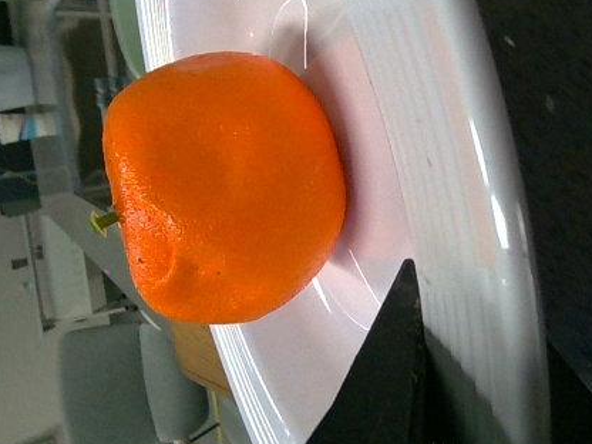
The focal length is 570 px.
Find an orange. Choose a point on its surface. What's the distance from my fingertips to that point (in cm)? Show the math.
Where the fingertips would meet: at (426, 275), depth ≈ 10.0 cm
Orange: at (221, 182), depth ≈ 12.8 cm
Forward = object depth - fingertip depth = 12.8 - 10.0 = 2.8 cm
Right of the fingertips ≈ -4.4 cm
Down from the fingertips ≈ -1.5 cm
Total distance = √(forward² + right² + down²) = √(2.8² + (-4.4)² + (-1.5)²) = 5.4 cm
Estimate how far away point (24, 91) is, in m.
1.449
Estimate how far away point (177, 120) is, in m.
0.130
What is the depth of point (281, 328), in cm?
19.2
